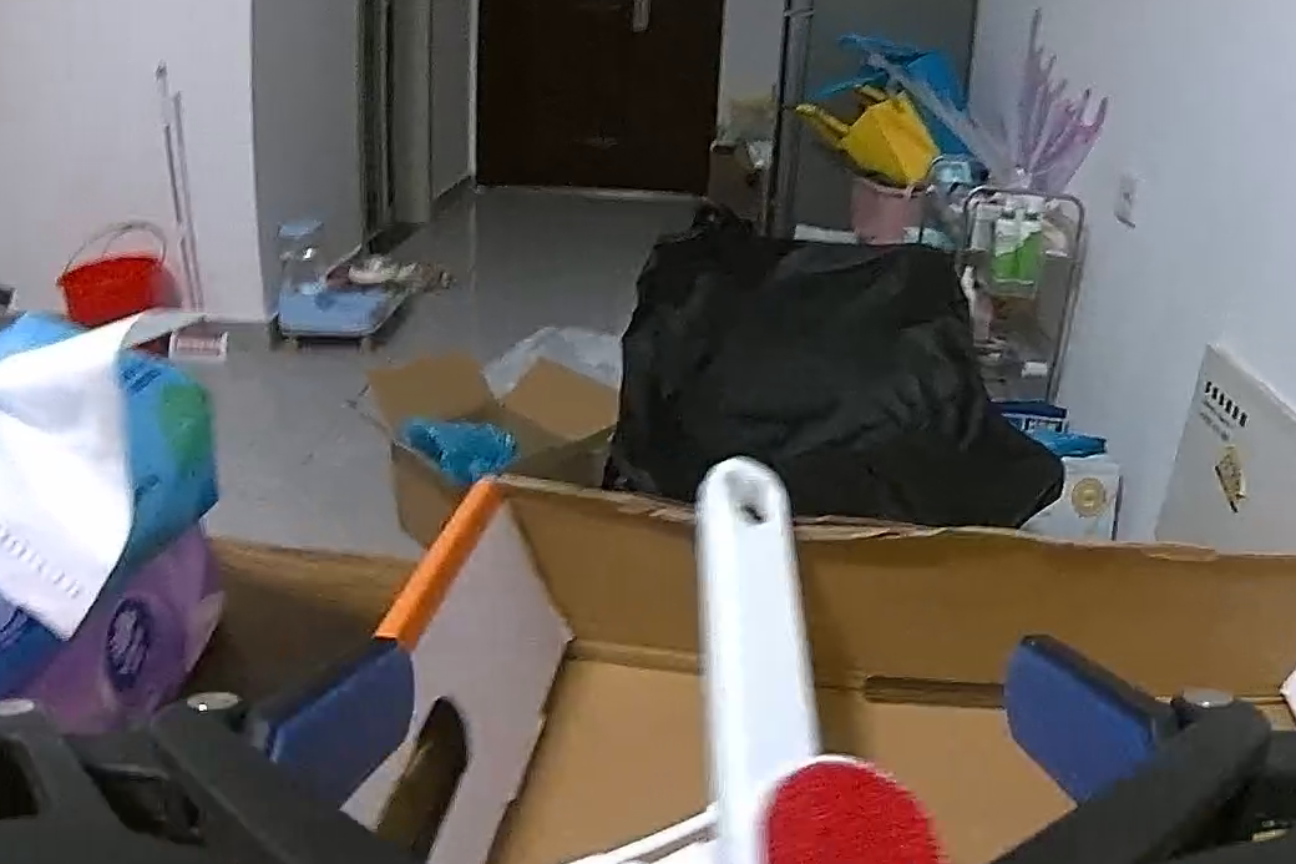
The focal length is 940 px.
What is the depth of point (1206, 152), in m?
1.239
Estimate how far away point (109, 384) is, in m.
0.202
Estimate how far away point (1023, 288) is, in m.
1.645
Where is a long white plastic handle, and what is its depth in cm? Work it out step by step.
Position in the image: (754, 661)
Edge pixels: (704, 682), (811, 675)
Apparent size = √((811 − 704)² + (682 − 675)²) = 107 px
Actual size ≈ 2.8 cm
Depth = focal length × actual size ÷ apparent size = 940 × 2.8 ÷ 107 = 24.6 cm
